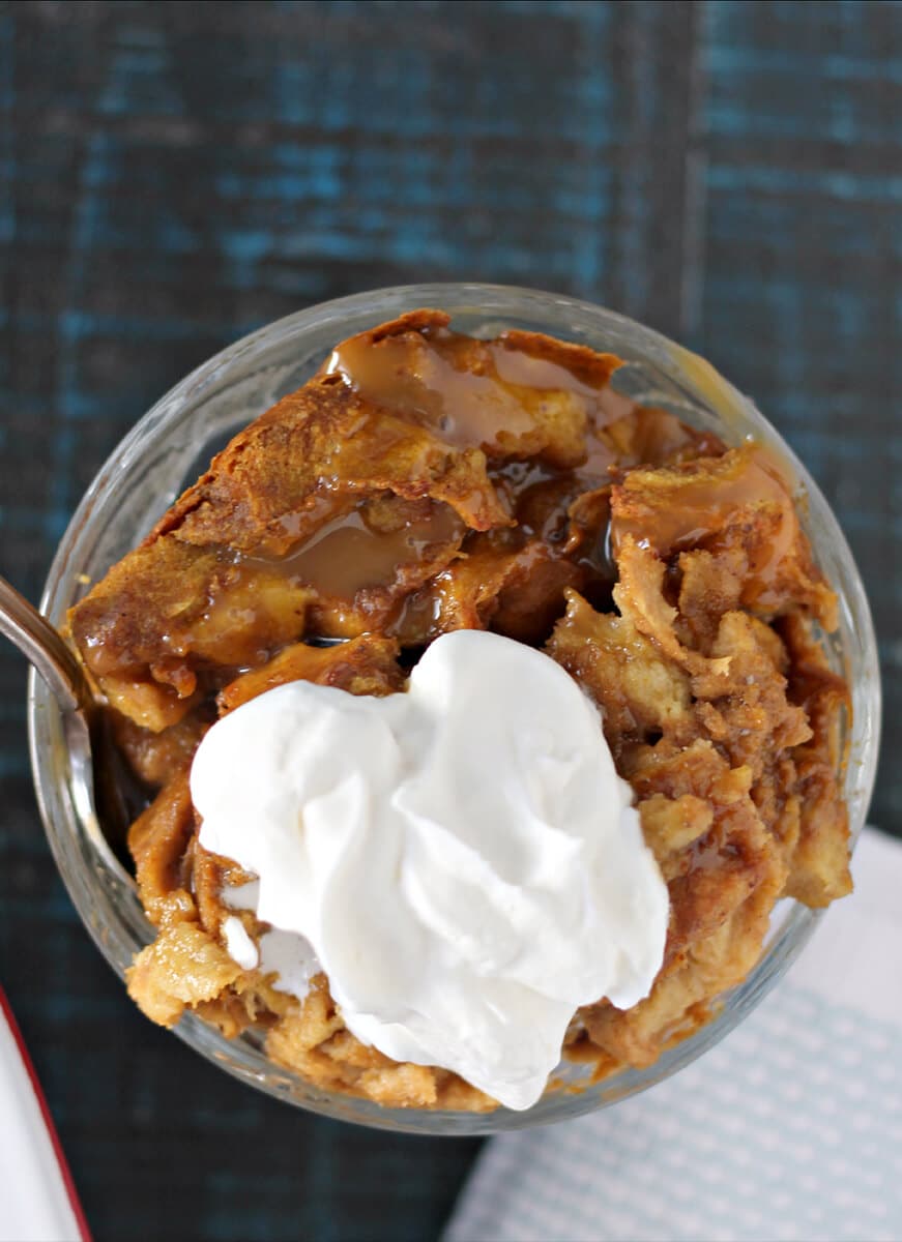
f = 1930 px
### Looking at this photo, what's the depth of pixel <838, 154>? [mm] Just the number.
311

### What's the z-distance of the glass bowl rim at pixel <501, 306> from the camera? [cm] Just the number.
27.4

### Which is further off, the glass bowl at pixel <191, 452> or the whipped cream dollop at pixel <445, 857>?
glass bowl

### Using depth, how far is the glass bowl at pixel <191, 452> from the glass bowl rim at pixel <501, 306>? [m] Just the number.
0.049

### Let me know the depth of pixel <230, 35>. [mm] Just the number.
303

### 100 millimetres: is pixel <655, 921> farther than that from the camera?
Yes

